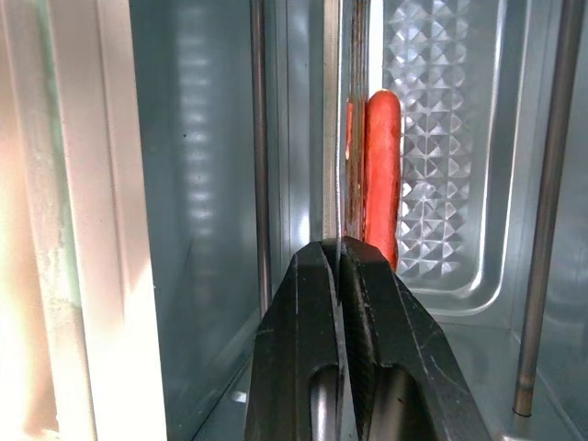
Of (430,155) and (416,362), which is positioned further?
(430,155)

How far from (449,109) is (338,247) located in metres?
0.23

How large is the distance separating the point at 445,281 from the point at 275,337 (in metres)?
0.26

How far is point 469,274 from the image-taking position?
28.3 centimetres

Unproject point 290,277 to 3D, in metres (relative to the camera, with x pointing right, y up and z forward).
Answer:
(0.000, -0.012, 0.076)

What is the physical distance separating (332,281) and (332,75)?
47mm

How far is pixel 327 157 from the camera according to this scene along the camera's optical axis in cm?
8.7

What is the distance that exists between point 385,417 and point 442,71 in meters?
0.27

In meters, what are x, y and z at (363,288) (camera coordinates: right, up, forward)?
(0.014, -0.013, 0.070)

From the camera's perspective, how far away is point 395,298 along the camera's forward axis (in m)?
0.07

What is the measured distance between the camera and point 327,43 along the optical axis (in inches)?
3.30

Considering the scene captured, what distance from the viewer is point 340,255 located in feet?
0.27

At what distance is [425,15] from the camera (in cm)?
27.7

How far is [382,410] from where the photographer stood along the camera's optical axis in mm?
60

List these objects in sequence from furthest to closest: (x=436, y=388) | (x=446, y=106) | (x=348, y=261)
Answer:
(x=446, y=106)
(x=348, y=261)
(x=436, y=388)

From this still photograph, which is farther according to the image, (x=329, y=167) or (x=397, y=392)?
(x=329, y=167)

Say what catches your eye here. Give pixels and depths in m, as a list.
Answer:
- shallow silvery metal sausage tray (441, 193): 0.292 m

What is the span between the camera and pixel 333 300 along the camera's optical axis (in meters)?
0.07
